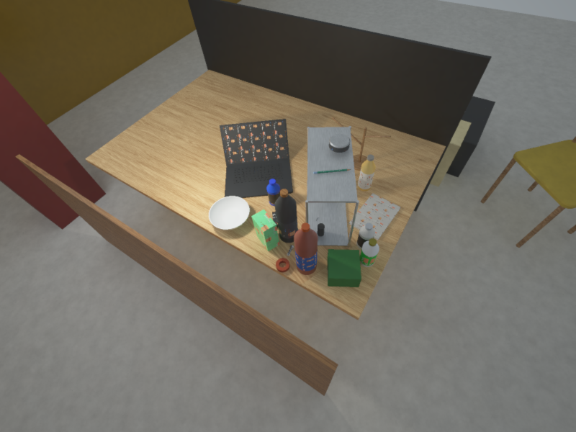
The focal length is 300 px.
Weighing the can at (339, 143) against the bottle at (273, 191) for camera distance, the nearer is the can.
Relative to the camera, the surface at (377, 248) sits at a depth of 1.2 meters.
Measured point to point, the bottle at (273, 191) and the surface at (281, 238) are 0.2 meters apart.
